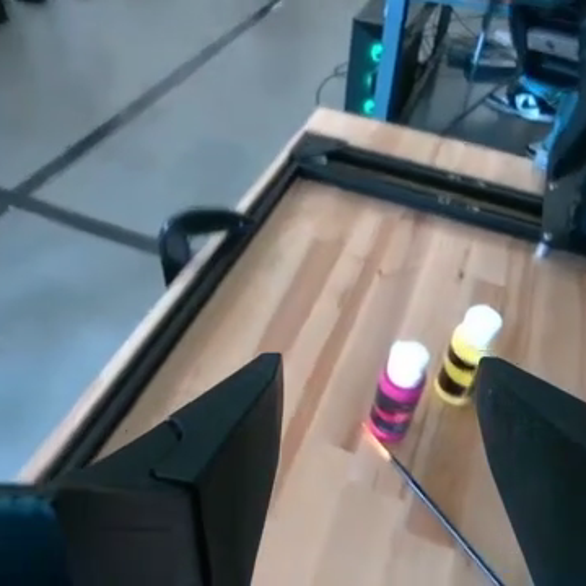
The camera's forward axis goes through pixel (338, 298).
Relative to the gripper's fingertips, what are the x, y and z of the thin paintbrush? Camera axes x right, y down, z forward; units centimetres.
(6.7, 14.2, 28.2)
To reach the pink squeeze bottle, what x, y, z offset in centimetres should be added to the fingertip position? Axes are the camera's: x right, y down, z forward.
(3.6, 4.9, 26.9)
